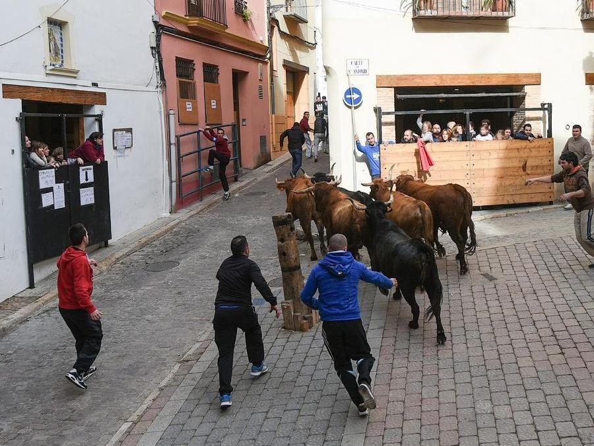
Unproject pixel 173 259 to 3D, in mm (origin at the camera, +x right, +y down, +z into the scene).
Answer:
(-2178, 639, 13381)

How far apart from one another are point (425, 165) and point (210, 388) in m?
8.53

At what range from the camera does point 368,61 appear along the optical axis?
16020 mm

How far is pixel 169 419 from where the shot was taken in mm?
7074

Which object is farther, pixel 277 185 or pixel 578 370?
pixel 277 185

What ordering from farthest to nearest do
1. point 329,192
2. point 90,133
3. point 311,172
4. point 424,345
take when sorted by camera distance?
point 311,172, point 90,133, point 329,192, point 424,345

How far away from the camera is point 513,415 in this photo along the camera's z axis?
21.2 ft

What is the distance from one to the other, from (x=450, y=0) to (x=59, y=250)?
30.8ft

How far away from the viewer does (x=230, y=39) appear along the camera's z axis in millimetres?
21523

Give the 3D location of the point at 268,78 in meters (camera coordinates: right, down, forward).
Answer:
(-0.94, -4.85, 25.65)

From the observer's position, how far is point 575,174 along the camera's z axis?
10190 mm

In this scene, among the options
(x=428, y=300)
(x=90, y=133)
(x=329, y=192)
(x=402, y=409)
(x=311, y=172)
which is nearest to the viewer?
(x=402, y=409)

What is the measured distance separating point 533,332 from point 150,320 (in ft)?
16.0

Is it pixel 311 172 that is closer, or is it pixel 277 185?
pixel 277 185

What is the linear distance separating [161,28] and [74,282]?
10.7 metres

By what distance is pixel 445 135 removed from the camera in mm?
15741

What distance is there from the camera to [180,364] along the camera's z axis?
8.54m

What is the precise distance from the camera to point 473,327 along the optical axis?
8.72 meters

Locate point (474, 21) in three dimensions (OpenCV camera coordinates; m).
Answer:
(3.72, -4.23, 16.20)

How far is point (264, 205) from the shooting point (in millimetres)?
17781

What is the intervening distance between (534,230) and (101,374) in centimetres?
811

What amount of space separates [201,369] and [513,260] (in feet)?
17.5

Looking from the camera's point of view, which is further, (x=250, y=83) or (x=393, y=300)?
(x=250, y=83)
